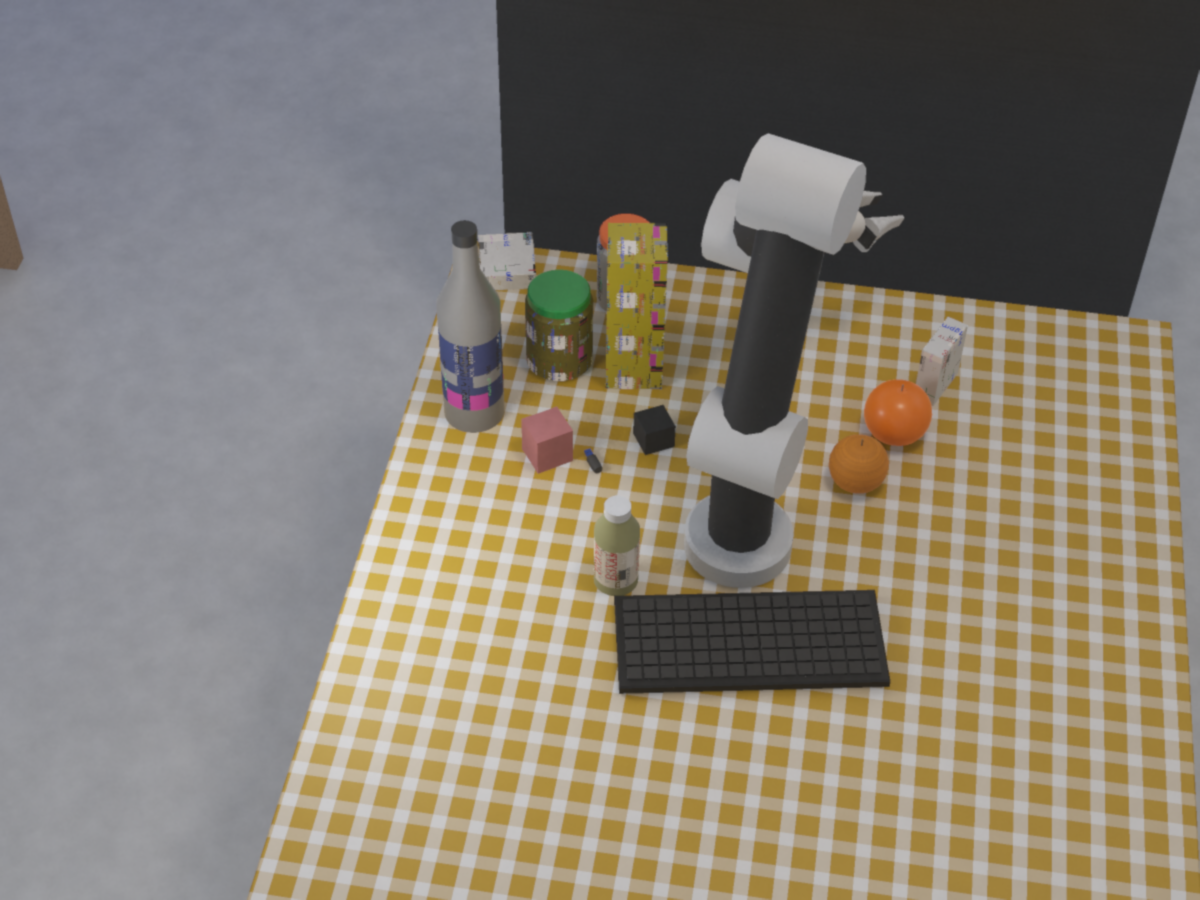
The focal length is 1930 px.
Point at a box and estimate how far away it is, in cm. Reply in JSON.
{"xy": [636, 305], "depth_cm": 234.6}
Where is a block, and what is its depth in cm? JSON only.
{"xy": [654, 429], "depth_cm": 235.2}
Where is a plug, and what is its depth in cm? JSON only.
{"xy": [593, 461], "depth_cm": 235.2}
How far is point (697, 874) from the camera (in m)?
1.983
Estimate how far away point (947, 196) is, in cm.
286.3
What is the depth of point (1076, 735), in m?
2.103
